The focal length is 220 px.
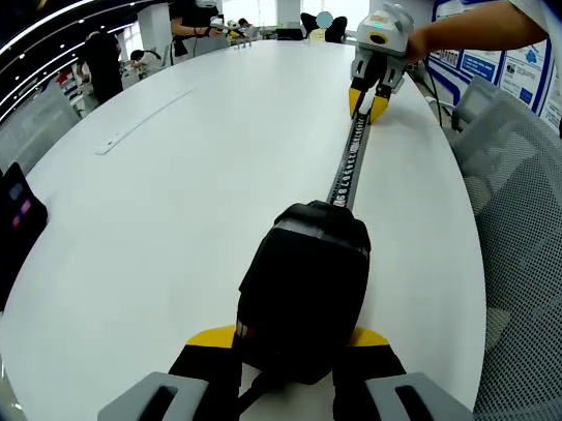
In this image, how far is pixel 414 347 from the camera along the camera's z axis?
11.5 centimetres

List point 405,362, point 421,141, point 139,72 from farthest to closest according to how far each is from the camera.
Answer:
point 139,72
point 421,141
point 405,362

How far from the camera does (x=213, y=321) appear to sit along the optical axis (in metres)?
0.137

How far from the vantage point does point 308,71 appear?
0.550 meters

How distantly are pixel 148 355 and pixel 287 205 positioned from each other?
17.8 cm

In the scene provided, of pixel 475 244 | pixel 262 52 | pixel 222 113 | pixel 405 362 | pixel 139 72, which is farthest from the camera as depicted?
pixel 139 72

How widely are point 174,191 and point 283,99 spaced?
276 mm

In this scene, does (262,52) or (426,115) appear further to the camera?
(262,52)

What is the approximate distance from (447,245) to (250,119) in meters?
0.318

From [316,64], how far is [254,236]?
0.714 metres

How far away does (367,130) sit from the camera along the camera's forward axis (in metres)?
0.290

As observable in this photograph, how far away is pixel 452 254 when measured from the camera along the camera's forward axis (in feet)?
0.524

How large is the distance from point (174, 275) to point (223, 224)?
63mm

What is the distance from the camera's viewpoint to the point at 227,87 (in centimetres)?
46.5

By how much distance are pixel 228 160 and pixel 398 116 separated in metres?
0.325

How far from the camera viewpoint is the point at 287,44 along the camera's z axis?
1120mm

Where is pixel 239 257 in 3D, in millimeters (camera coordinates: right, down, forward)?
(-33, 37, 171)

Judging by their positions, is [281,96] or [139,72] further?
[139,72]

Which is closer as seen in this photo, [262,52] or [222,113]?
[222,113]

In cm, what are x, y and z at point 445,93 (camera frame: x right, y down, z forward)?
(221.7, -168.5, 206.7)

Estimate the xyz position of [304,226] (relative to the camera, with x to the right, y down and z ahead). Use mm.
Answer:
(8, 5, 73)

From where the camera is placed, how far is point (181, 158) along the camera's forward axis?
265 millimetres

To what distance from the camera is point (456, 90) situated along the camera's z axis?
176.7 centimetres
